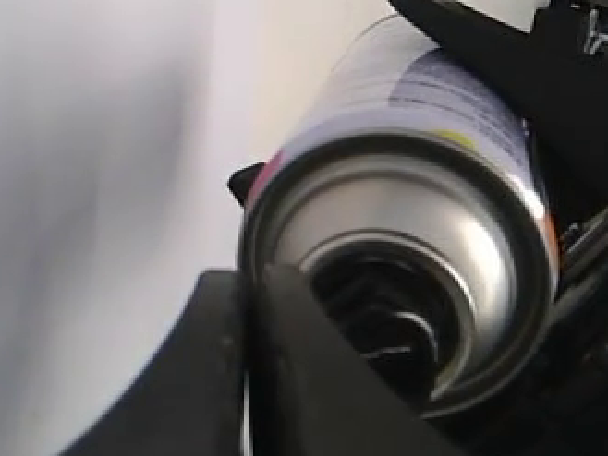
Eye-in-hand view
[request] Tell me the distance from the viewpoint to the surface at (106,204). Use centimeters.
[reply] Roughly 27.3 centimetres.
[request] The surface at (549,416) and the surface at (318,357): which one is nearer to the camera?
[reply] The surface at (318,357).
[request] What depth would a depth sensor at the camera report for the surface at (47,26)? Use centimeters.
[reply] Roughly 22.8 centimetres.
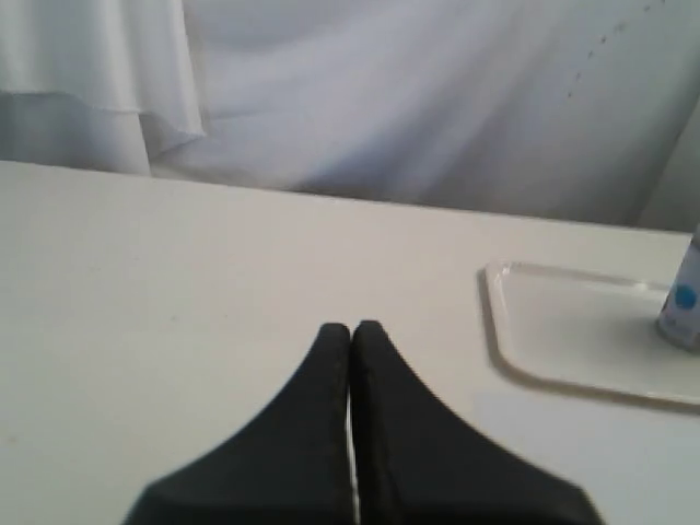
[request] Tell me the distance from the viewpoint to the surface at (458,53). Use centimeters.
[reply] Roughly 79.7 centimetres.
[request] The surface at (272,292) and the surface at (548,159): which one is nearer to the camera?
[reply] The surface at (272,292).
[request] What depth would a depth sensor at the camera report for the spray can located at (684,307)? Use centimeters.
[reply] Roughly 47.0 centimetres.
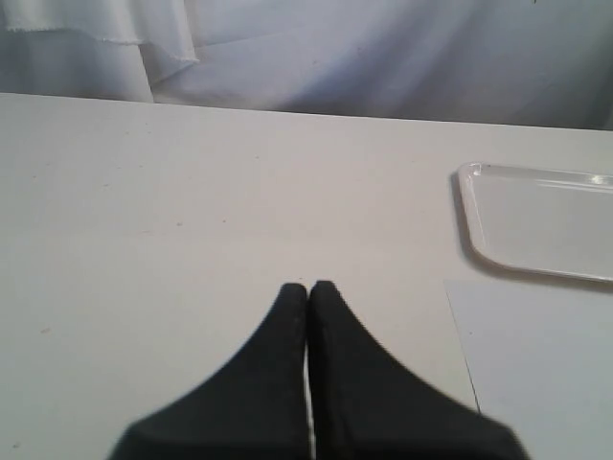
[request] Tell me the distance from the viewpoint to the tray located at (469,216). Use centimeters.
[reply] Roughly 47.5 centimetres.
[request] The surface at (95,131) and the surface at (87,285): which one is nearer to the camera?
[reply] The surface at (87,285).
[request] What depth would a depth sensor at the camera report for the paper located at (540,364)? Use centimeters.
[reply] Roughly 33.0 centimetres.
